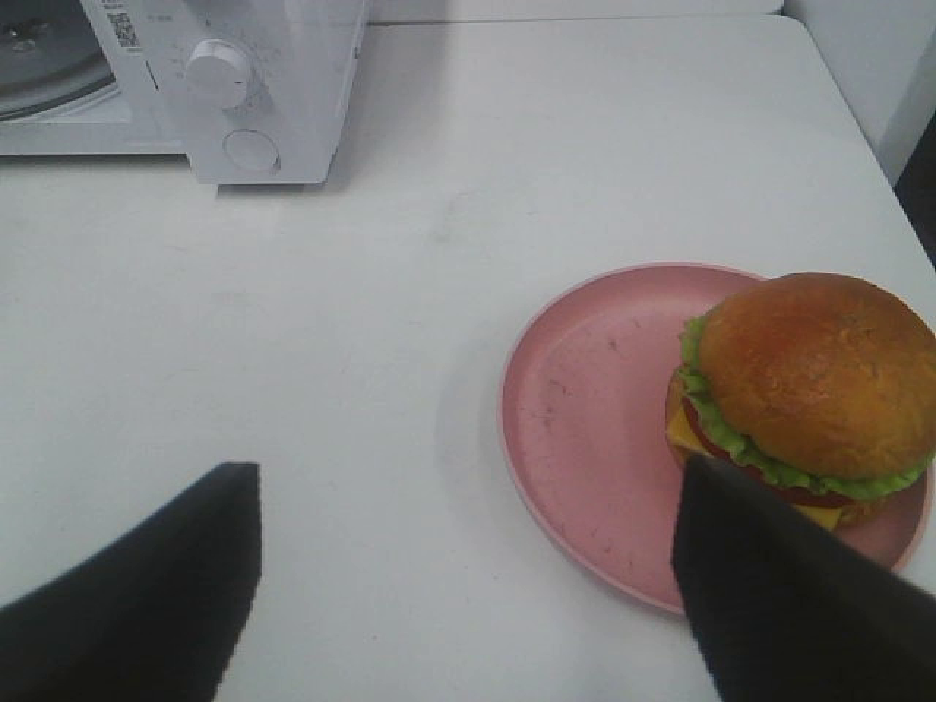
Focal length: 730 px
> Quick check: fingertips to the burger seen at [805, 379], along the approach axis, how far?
16.8 cm or so.
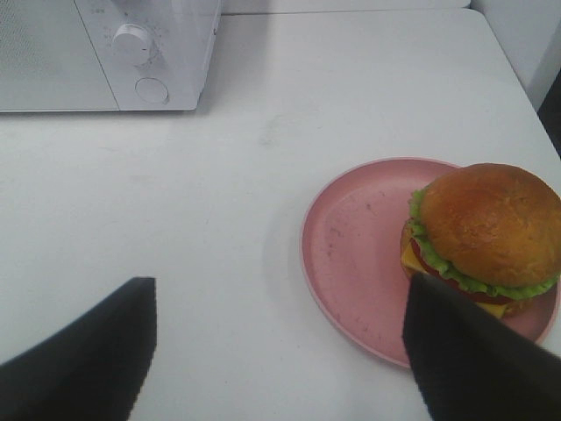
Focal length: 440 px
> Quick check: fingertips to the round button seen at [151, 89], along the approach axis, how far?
41.5 cm or so.
